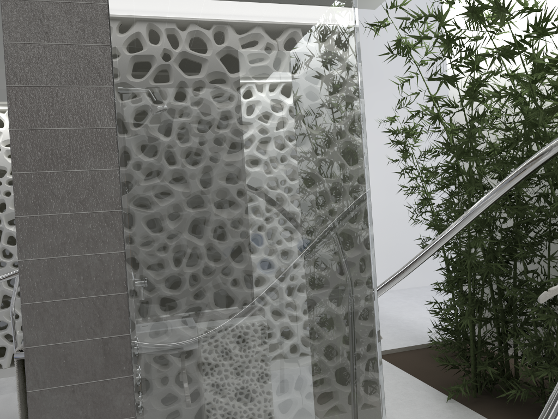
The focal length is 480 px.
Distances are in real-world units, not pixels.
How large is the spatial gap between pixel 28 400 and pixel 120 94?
992 millimetres

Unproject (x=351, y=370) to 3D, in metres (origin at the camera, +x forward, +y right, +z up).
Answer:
(1.77, 0.26, -0.59)

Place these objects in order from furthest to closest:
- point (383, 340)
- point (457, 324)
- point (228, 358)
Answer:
1. point (383, 340)
2. point (457, 324)
3. point (228, 358)

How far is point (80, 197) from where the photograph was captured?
5.00ft

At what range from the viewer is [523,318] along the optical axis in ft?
16.5

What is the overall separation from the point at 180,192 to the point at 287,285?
0.49 metres

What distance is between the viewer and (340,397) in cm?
175

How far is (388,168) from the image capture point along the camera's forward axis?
31.4 ft

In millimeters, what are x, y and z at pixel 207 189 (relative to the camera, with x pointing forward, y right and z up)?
(1637, -241, 69)

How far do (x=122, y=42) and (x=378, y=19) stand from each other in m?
8.97

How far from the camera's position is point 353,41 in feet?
5.90

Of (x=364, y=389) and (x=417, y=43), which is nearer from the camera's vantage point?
(x=364, y=389)

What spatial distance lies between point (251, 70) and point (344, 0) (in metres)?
0.46

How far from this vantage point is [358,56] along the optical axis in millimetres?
1802

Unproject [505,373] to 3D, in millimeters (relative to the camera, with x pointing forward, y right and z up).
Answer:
(4388, 2056, -1492)

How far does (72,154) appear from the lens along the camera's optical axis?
1.52 metres

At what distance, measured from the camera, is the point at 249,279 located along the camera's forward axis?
1670 millimetres

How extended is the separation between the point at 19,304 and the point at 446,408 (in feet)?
15.7

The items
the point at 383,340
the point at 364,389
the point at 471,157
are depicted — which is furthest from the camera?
the point at 383,340

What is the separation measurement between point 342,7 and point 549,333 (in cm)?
330

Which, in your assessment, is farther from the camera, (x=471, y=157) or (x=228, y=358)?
(x=471, y=157)

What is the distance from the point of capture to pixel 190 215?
1.62 metres

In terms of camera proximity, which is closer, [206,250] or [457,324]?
[206,250]
